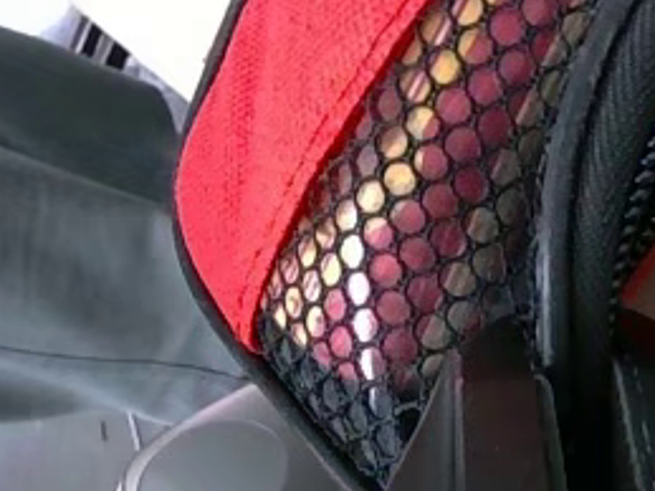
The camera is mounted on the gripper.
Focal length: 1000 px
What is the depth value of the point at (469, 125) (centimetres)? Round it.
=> 10
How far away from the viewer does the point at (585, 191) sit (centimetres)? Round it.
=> 8
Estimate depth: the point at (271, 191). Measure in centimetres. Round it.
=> 12
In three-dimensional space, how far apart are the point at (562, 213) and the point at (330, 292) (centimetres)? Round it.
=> 3
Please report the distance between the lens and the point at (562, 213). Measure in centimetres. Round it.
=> 8
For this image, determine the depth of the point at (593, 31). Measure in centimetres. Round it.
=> 8
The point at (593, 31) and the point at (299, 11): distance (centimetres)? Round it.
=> 4
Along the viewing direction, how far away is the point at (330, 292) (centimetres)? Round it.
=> 11
